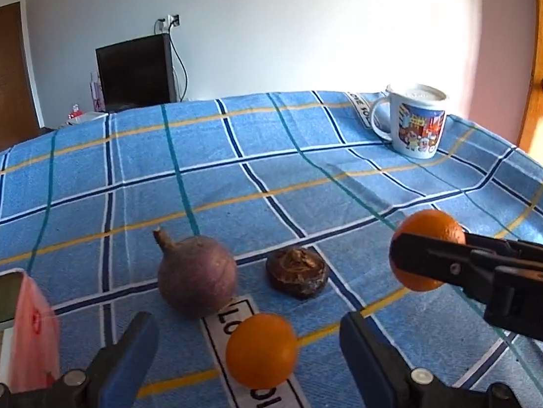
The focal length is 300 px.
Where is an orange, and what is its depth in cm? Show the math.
Pixel: (261, 353)
Edges: (225, 351), (297, 351)
Size in pixels = 297 - 225 = 72 px
Real size: about 3.4 cm
Distance = focal length * real size / size in pixels = 300 * 3.4 / 72 = 14.2 cm
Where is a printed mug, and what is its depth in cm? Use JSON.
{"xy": [417, 113], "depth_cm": 33.3}
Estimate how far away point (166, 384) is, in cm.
14.3
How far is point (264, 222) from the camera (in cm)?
25.8
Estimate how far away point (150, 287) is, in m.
0.20
